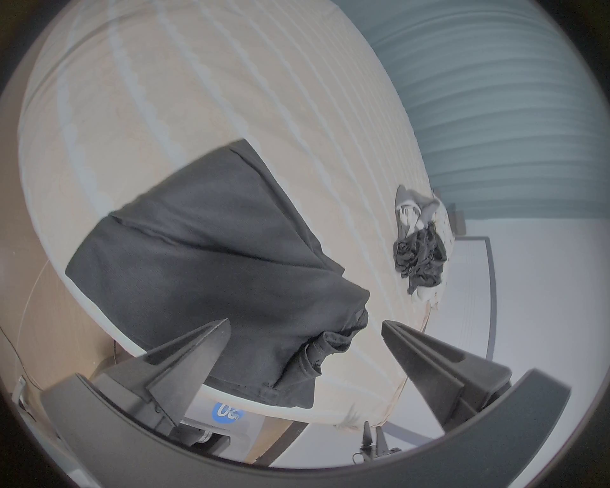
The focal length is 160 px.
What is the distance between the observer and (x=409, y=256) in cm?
39.0

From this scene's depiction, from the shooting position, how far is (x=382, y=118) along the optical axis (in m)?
0.430

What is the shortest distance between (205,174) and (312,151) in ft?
0.521

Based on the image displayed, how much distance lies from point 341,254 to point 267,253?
0.465ft

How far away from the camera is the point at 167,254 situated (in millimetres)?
103

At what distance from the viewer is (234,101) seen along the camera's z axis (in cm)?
14.2

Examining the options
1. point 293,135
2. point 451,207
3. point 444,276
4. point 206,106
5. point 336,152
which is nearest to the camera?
point 206,106

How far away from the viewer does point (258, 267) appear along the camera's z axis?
0.495 feet

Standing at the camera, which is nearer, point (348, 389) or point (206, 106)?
point (206, 106)

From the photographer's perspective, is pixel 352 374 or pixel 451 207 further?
pixel 451 207

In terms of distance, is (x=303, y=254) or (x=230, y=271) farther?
(x=303, y=254)

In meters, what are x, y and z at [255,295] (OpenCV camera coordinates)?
(-0.045, 0.049, 0.149)

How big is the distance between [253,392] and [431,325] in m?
1.079

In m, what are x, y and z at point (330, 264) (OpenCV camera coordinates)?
(0.037, 0.028, 0.225)

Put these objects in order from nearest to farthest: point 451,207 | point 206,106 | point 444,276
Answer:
point 206,106 → point 444,276 → point 451,207

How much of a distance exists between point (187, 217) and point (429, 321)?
3.932 feet

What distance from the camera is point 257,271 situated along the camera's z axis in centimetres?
15.0

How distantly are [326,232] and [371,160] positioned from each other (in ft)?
0.794

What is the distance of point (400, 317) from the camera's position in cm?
49.0

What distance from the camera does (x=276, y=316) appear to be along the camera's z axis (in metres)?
0.163

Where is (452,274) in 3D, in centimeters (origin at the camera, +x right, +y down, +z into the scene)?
(105.4, 21.1, 90.7)

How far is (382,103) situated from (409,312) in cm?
81.7

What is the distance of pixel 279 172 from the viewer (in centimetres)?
18.4
